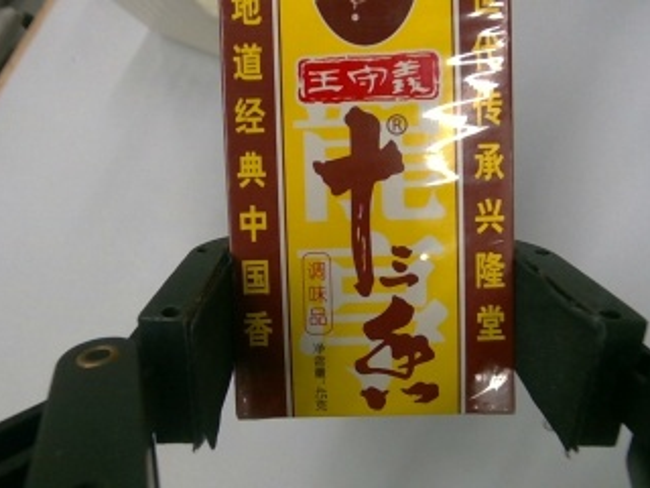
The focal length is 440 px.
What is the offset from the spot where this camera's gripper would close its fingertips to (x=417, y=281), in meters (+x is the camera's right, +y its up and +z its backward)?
(0.008, 0.001, 0.033)

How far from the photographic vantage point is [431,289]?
8.0 cm

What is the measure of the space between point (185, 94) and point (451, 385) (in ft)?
0.74

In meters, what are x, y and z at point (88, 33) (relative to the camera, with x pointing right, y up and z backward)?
(-0.165, 0.147, -0.304)

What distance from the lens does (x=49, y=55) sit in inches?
12.46

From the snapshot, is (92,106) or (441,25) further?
(92,106)

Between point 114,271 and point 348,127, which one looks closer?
point 348,127

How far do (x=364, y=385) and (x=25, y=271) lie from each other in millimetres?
266

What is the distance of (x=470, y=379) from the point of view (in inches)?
3.21

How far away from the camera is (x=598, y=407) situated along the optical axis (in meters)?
0.07

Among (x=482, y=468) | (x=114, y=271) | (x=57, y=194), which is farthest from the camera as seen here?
(x=57, y=194)

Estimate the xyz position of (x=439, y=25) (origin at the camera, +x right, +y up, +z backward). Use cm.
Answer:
(2.0, 3.8, -7.7)

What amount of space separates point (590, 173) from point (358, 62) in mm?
117

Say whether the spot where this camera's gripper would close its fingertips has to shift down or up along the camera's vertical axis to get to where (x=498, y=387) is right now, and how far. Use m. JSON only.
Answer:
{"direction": "down", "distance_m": 0.019}

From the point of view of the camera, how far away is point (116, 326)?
0.742ft

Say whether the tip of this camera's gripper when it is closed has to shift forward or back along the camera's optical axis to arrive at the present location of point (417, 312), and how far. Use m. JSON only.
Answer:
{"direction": "back", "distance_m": 0.033}

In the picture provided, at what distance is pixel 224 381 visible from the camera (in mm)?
77

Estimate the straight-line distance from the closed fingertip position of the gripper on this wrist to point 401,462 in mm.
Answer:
84

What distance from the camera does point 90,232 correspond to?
0.25 metres

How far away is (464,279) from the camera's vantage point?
8.0 centimetres

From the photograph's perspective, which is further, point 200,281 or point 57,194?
point 57,194

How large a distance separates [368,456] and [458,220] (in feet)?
0.38

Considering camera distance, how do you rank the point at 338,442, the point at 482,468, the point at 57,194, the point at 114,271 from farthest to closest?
the point at 57,194 > the point at 114,271 > the point at 338,442 > the point at 482,468

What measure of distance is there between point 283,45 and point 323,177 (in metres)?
0.03

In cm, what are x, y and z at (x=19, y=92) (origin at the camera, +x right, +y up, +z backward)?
(-22.5, 11.2, -32.1)

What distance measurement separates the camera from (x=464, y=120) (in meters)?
0.08

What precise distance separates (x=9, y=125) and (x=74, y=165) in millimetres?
92
